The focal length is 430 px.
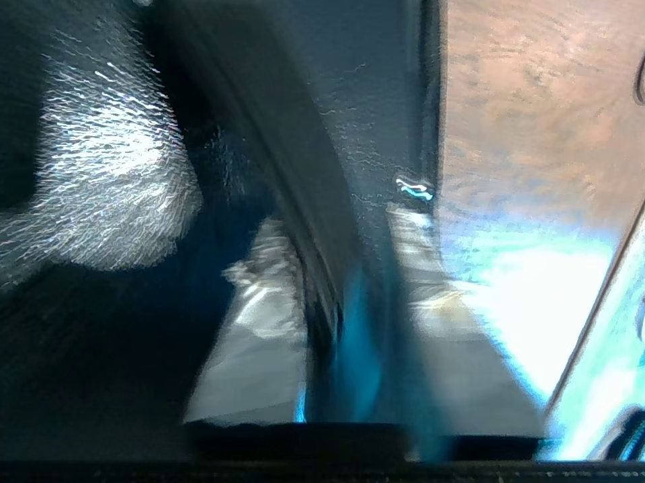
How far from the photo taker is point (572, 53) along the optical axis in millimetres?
435

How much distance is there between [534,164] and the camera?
1.513 feet

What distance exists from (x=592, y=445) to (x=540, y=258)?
0.59 metres

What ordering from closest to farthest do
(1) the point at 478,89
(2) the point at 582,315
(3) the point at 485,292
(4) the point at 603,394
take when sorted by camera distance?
(1) the point at 478,89
(3) the point at 485,292
(2) the point at 582,315
(4) the point at 603,394

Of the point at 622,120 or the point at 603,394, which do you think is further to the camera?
the point at 603,394

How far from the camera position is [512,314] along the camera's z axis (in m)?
0.53

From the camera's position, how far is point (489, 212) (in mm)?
448

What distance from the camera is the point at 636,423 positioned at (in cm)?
92.5

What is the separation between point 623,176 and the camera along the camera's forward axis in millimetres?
560

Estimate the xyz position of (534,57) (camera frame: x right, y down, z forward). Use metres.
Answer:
(0.198, -0.173, 0.409)

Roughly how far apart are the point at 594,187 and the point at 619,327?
316 mm

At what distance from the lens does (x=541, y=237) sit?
51.1 centimetres

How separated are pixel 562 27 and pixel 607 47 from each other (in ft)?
0.28

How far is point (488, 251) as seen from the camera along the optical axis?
46.8cm

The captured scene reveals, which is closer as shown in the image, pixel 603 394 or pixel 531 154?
pixel 531 154

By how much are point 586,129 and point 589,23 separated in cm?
11.0

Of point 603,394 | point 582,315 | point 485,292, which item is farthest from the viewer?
point 603,394

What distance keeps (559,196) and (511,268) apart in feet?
0.33

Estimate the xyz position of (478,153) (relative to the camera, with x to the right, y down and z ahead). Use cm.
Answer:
(14.7, -8.3, 41.3)

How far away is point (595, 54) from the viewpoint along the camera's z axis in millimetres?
453

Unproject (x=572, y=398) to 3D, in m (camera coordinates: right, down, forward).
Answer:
(0.412, 0.259, 0.720)

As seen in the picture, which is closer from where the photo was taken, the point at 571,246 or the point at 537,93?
the point at 537,93

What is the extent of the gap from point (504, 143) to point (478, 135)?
0.124ft
